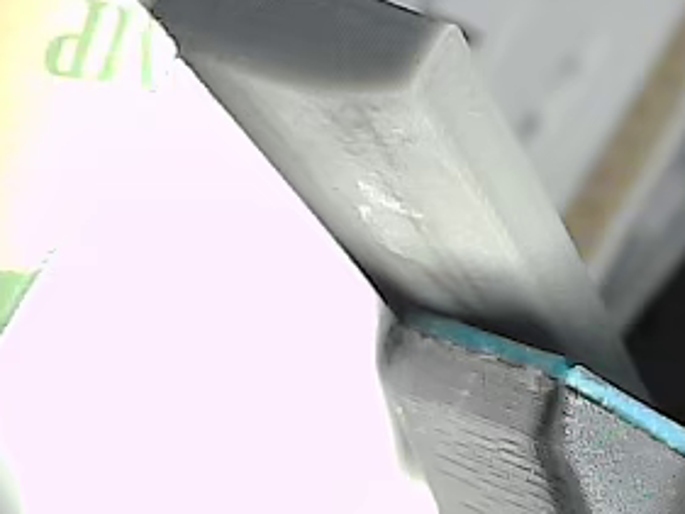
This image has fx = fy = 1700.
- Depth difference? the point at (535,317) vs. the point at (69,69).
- 0.04 m.
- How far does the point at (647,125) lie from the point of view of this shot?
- 1.79 m.
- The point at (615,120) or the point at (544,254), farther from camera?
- The point at (615,120).
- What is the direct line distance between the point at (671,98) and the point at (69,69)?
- 1.76 m.
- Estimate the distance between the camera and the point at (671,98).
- 1.81 m.
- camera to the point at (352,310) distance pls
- 0.15 m.
